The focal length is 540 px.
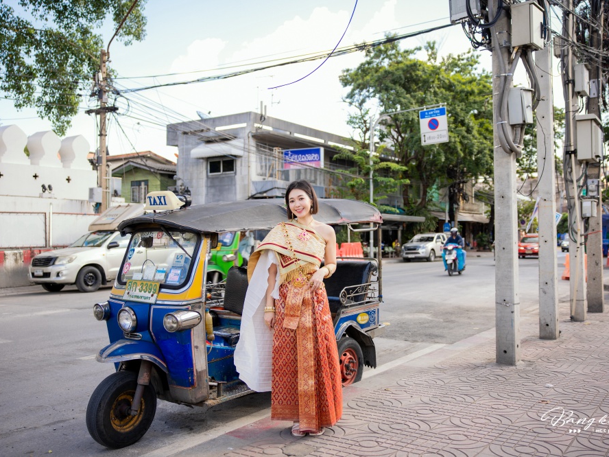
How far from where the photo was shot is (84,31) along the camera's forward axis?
18847 mm

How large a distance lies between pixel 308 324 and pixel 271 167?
24942 millimetres

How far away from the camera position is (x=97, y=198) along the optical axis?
64.0ft

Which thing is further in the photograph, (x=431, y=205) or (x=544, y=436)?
(x=431, y=205)

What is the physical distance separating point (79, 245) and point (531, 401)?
1455 centimetres

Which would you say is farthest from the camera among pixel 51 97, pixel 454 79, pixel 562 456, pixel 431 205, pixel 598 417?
pixel 431 205

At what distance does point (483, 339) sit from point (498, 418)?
382 centimetres

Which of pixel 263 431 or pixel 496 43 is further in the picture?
pixel 496 43

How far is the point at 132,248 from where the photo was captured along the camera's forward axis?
192 inches

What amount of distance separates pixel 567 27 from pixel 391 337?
598 centimetres

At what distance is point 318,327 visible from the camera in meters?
4.21

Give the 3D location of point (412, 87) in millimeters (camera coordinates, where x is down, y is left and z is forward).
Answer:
(-8189, -6280, 31132)

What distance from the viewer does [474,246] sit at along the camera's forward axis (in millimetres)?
47747

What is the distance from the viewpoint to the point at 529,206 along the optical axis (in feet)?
173

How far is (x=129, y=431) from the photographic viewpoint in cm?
416

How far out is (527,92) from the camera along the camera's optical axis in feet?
20.5

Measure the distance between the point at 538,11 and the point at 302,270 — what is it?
14.6 feet

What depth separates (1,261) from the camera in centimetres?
1648

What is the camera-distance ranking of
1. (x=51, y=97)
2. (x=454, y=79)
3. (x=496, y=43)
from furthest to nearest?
(x=454, y=79), (x=51, y=97), (x=496, y=43)

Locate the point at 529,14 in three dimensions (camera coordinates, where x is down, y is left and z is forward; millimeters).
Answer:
(-2479, -2606, 6159)

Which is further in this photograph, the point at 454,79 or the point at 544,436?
the point at 454,79

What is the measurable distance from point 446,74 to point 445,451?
31.6m

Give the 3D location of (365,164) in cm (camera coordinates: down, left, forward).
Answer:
(-330, -316, 2763)
